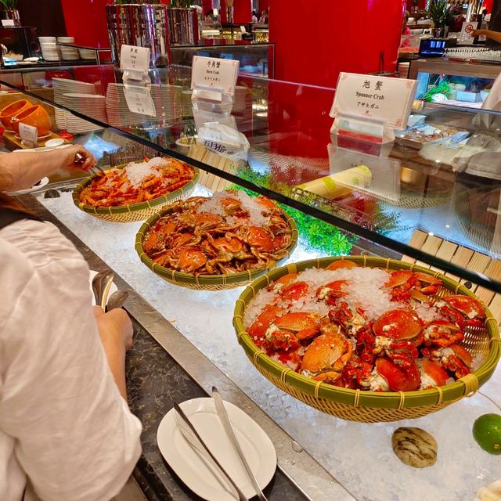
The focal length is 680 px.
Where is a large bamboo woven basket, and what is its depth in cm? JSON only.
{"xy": [369, 399], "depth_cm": 104.1}
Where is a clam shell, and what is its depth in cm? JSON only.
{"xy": [414, 447], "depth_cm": 112.3}
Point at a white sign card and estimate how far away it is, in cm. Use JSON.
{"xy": [375, 98], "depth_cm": 129.4}
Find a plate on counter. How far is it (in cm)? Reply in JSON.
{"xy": [219, 448], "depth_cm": 112.5}
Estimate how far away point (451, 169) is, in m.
1.22
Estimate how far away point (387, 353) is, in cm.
111.5
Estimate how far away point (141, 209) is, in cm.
174.6
